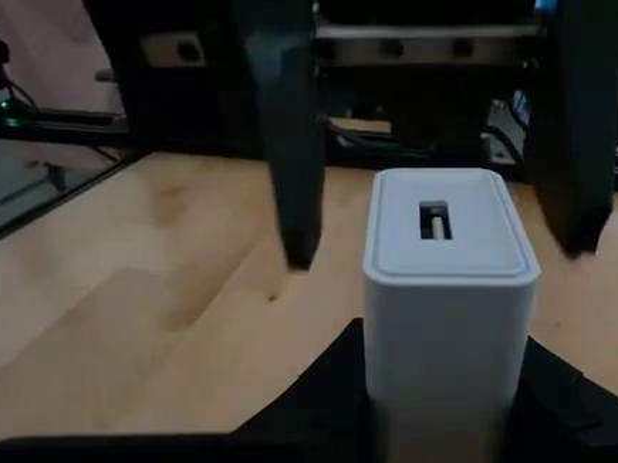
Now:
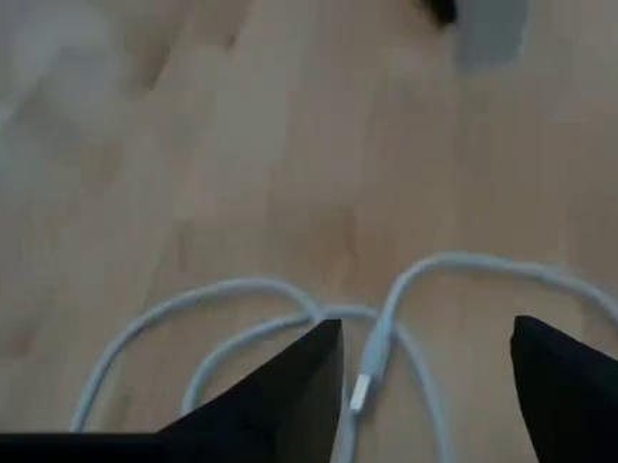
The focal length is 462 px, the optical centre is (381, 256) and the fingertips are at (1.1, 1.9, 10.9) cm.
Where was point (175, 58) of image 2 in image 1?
[220, 299]
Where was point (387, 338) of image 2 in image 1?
out of view
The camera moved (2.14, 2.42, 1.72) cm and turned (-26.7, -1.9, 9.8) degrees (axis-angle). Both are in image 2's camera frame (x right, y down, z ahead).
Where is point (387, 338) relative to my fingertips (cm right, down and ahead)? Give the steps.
In image 1: out of view, so can't triangulate
Depth ≈ 16.5 cm
Right of the camera = (x - centre x) · depth / focal length = (387 - 381) · 16.5 / 462 = 0.2 cm
Down from the camera = (y - centre y) · depth / focal length = (338 - 256) · 16.5 / 462 = 2.9 cm
From the fingertips = (right, down, depth) - fingertips = (0.2, 2.9, 16.5) - (1.1, 1.9, 10.9) = (-0.9, 1.0, 5.6) cm
Between the fingers? no
